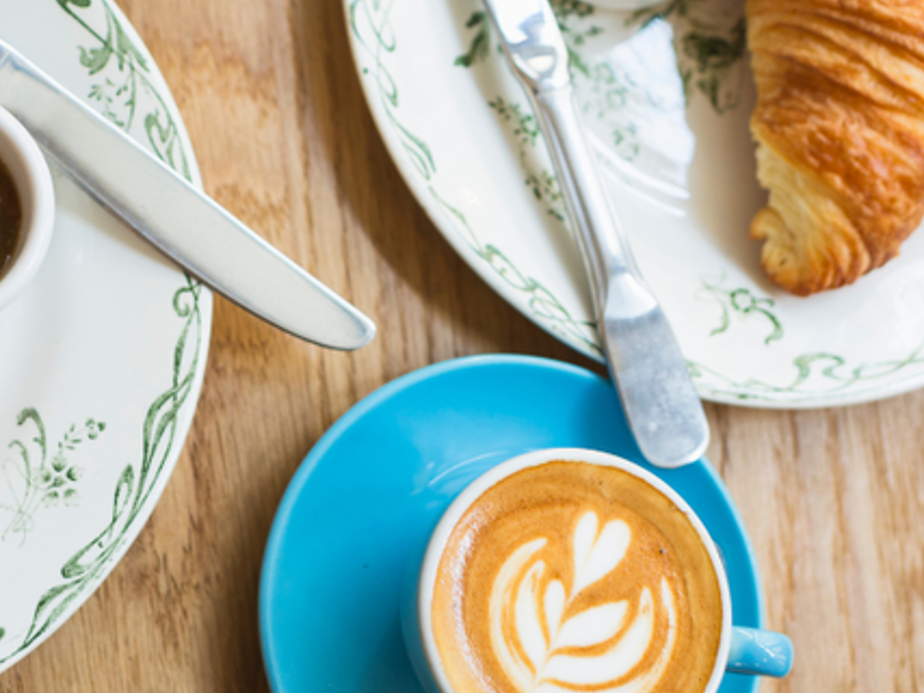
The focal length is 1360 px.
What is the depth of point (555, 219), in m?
0.375
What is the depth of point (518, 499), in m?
0.328
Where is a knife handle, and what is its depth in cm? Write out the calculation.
Pixel: (624, 299)
Edges: (546, 87), (684, 464)
Span in the image = sqrt((684 - 546)^2 + (464 - 87)^2) = 401 px
Physical span ≈ 10.6 cm
Distance = focal length * physical span / span in the image = 1360 * 10.6 / 401 = 36.0 cm
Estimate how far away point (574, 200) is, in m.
0.368
